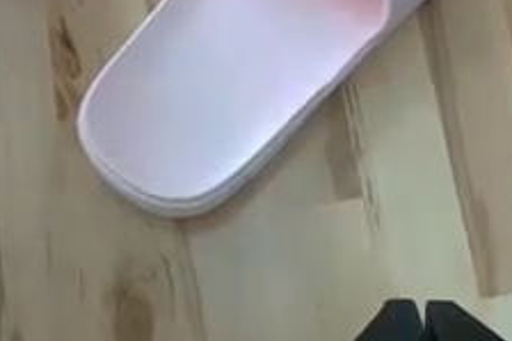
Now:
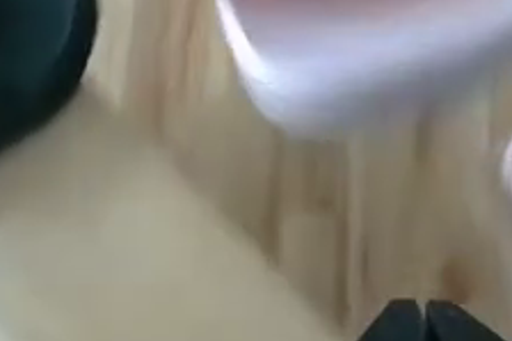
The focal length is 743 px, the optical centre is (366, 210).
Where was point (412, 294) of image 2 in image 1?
[72, 321]
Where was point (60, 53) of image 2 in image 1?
out of view
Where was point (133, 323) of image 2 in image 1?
out of view
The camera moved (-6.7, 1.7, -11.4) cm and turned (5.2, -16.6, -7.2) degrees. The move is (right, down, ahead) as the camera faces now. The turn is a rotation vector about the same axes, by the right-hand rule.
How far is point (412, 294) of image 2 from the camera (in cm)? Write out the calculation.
In image 1: (72, 321)
Lens distortion: small
With the camera's turn undone = (72, 321) rotated by (-5.2, 16.6, 7.2) degrees = (283, 358)
Shift in x = 283 − 412 = -129 px
Pixels from centre = 283 − 366 = -83 px
Depth = (focal length × move right − pixels from centre × move ahead) / shift = (743 × (-6.7) − (-83) × (-11.4)) / (-129) = (-4978.1 − 946.2) / (-129) = -5924.3 / (-129) = 45.9 cm
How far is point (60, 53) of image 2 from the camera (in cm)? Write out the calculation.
In image 1: out of view, so can't triangulate
Estimated depth ≈ 34.4 cm
